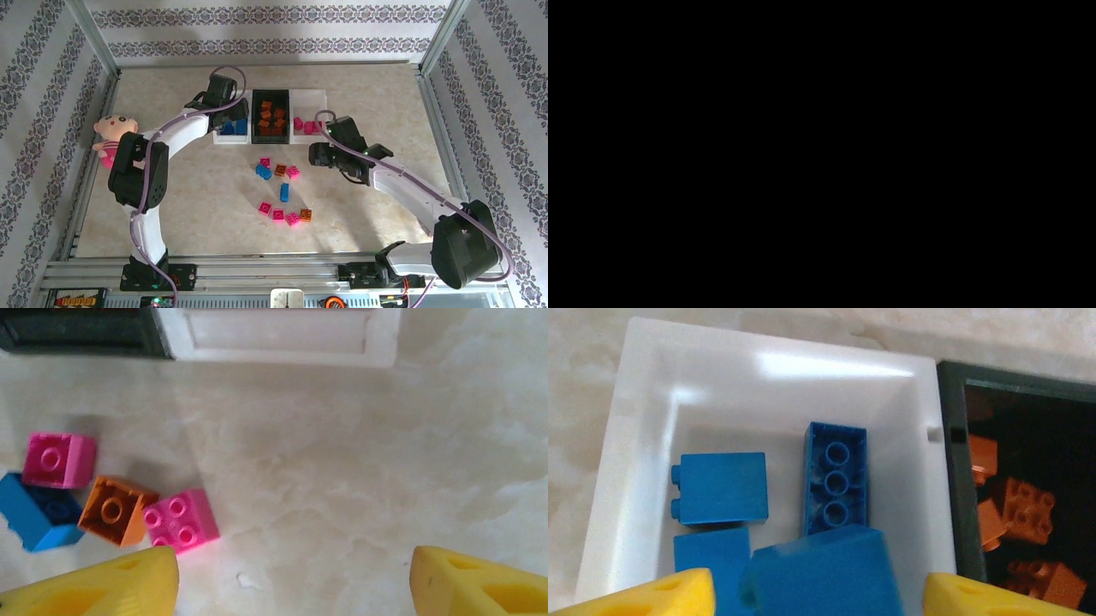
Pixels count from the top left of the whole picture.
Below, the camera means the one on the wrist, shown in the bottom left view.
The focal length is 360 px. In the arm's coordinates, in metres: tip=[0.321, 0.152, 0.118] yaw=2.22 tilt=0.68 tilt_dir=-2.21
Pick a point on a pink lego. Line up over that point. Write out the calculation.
Pink lego: pixel (181, 521)
Going straight down, the gripper lands at: (336, 530)
Offset right in the image ≈ -0.083 m
Offset up in the image ≈ 0.005 m
Image right, in the arm's axes = (cos(yaw), sin(yaw)) = (cos(2.22), sin(2.22)) = (-0.605, 0.797)
Image up, in the arm's axes = (-sin(yaw), cos(yaw)) = (-0.797, -0.605)
Move = offset right × image right + offset up × image up = -0.083 × (-0.605, 0.797) + 0.005 × (-0.797, -0.605) = (0.046, -0.069) m
New position = tip + move = (0.321, 0.152) + (0.046, -0.069) = (0.367, 0.083) m
Length of the move = √(0.046² + (-0.069)²) = 0.083 m
Lined up before moving (within 0.02 m)? 0.083 ≥ 0.02, so no
